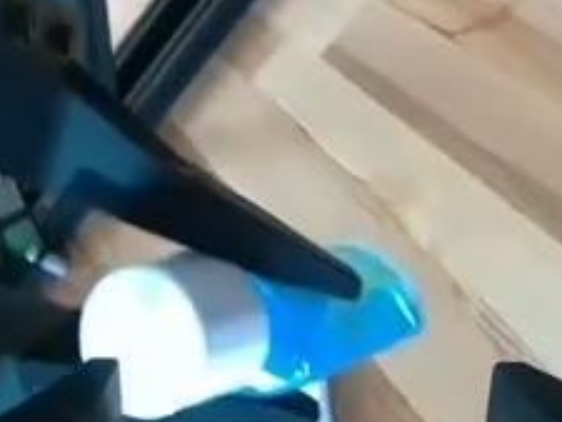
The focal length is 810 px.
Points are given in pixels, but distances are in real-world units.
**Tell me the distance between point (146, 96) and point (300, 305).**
It's about 16.5 in.

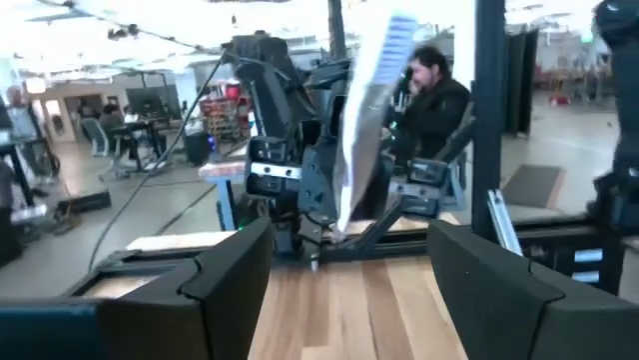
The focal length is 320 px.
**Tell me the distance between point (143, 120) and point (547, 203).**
It's about 197.1 in.

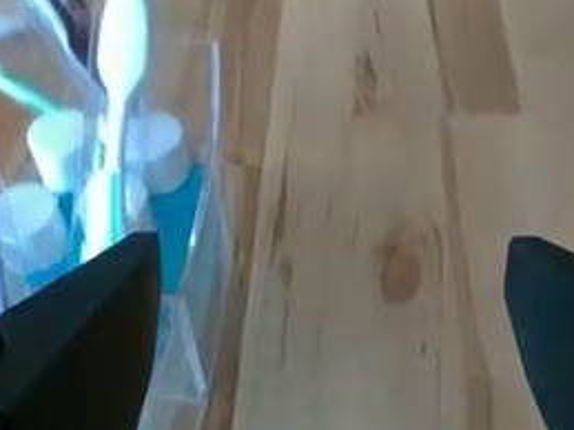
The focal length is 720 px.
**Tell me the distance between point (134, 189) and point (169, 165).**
It's about 0.8 in.

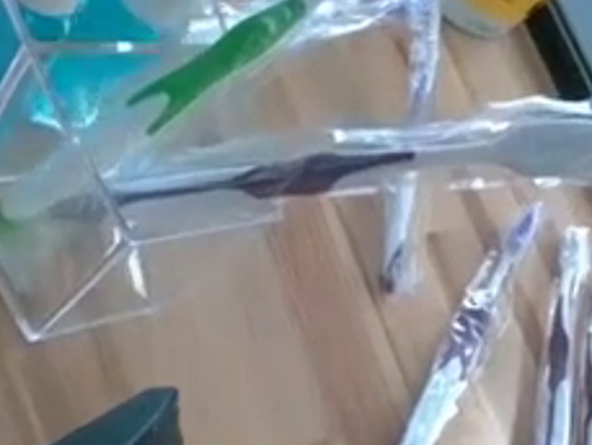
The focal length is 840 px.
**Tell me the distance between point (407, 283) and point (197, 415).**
It's about 5.2 in.

